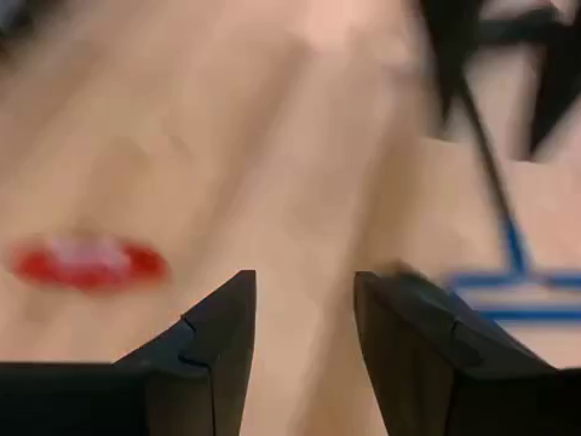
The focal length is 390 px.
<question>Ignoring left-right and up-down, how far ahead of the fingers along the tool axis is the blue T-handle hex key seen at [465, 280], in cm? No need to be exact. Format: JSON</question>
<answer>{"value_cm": 10}</answer>
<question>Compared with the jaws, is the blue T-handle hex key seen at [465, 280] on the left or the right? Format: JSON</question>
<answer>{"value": "right"}</answer>
